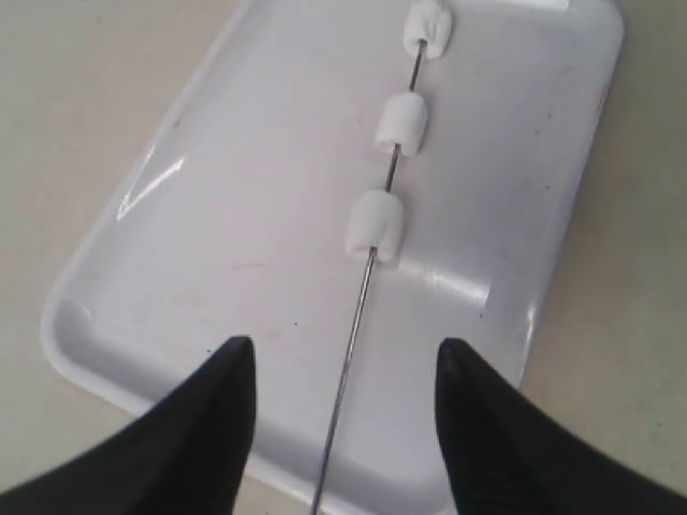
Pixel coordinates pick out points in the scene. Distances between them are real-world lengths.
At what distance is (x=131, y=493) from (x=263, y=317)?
15.9cm

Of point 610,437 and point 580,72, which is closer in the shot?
point 610,437

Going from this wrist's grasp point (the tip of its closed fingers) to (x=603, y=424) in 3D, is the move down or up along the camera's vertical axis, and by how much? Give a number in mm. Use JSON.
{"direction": "down", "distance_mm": 35}

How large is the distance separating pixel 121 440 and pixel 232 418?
1.01 inches

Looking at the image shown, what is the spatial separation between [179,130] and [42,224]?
81 millimetres

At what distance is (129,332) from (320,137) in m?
0.122

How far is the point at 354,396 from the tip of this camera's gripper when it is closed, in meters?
0.088

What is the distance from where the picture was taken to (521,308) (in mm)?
204

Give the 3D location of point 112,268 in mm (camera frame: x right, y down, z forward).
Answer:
(-103, 16, 239)

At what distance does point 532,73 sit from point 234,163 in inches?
5.87

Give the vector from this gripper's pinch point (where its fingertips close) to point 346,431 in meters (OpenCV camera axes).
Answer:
(0.000, 0.042, 0.078)

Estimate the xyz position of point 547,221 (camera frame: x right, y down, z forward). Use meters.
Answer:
(0.084, -0.005, 0.217)

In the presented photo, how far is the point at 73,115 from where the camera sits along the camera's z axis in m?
0.289

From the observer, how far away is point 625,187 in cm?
22.2

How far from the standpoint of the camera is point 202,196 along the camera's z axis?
0.819 feet

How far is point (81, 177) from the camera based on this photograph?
0.884ft

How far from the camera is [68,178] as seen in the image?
270 mm

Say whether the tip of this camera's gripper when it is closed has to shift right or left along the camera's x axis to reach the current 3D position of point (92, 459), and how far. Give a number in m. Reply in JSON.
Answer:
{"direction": "left", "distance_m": 0.035}

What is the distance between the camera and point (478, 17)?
0.273 metres

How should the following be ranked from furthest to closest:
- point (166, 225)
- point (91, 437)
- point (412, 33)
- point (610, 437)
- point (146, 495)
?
1. point (412, 33)
2. point (166, 225)
3. point (91, 437)
4. point (610, 437)
5. point (146, 495)

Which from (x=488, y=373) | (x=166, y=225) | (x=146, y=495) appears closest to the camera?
(x=146, y=495)

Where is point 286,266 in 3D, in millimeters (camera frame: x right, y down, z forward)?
(-24, 14, 229)

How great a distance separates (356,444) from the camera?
7.69 inches

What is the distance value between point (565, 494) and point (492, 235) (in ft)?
0.542

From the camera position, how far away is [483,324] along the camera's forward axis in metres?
0.206

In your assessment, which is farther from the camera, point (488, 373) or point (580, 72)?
point (580, 72)

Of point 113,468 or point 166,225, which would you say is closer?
point 113,468
